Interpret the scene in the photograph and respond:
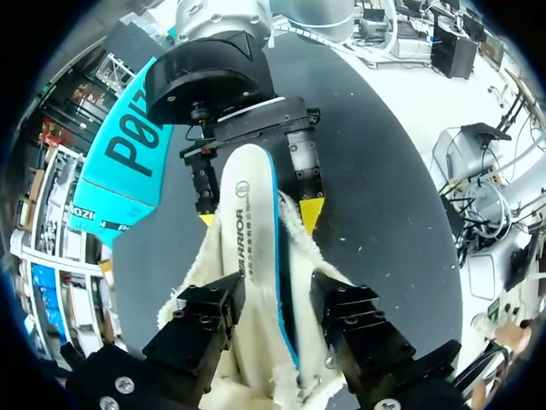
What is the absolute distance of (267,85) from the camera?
0.341 ft

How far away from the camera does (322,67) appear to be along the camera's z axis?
0.718 ft

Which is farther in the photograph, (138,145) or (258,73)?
(138,145)

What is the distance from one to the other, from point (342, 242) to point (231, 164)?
0.375 ft

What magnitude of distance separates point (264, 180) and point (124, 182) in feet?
0.78

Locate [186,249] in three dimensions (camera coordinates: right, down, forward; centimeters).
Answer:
(-12.3, 5.4, 21.6)

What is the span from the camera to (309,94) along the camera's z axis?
8.26 inches

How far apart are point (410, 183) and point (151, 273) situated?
1.250ft

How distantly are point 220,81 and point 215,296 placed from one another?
0.350 ft

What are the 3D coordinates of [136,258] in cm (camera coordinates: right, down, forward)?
(-27.7, 9.6, 26.5)

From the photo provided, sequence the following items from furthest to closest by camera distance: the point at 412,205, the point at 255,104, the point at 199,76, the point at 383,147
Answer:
the point at 383,147 > the point at 412,205 > the point at 255,104 > the point at 199,76

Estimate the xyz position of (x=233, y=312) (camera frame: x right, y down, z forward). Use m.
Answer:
(-0.024, 0.054, 0.083)

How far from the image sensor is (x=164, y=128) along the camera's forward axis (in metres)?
0.30

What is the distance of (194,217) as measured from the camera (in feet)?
0.73

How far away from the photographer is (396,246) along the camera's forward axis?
0.430 ft

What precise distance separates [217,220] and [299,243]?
0.07m

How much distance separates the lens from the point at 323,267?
108 mm

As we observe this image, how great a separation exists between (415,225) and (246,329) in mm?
164

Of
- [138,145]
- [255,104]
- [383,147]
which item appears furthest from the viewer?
[138,145]

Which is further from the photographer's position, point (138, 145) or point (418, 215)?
point (138, 145)

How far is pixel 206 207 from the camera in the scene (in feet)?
0.53

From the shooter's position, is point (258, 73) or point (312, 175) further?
point (312, 175)

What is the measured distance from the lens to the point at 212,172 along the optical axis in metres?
0.16
